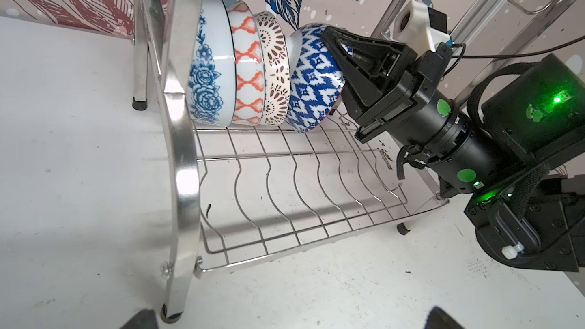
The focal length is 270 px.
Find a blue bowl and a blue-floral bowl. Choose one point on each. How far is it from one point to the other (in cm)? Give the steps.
Blue bowl: pixel (316, 77), depth ≈ 26.0 cm
Blue-floral bowl: pixel (210, 96), depth ≈ 23.4 cm
Offset across the image ≈ 9.5 cm
Depth offset = 26.0 - 23.4 = 2.6 cm
Total distance = √(offset across the image² + depth offset²) = √(9.5² + 2.6²) = 9.8 cm
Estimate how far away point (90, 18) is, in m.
0.402
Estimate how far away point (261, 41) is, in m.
0.249
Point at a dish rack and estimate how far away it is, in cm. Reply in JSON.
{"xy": [246, 219], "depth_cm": 29.7}
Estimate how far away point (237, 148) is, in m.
0.354
